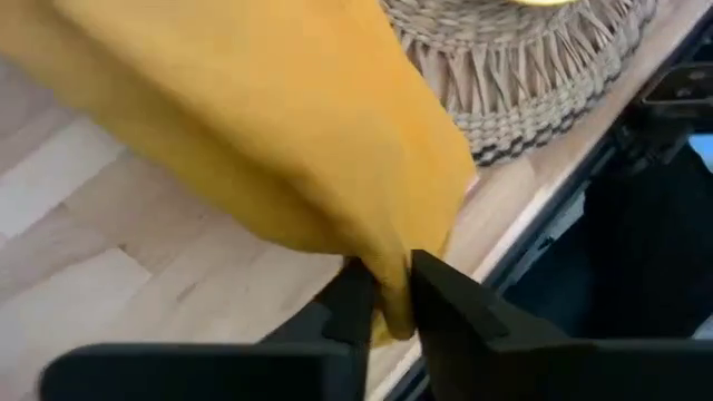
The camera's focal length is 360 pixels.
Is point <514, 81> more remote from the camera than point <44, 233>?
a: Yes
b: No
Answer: a
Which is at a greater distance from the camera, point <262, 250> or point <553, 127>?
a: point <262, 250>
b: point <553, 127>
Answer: b
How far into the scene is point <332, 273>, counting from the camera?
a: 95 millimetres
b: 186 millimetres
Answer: b
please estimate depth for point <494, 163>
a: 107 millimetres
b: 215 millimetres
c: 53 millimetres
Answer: b
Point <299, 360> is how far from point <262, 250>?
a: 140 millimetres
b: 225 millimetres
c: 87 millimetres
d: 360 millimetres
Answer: a
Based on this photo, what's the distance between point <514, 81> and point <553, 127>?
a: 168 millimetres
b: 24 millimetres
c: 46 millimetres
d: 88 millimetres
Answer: c
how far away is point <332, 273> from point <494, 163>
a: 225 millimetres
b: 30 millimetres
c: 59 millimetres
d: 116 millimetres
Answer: d
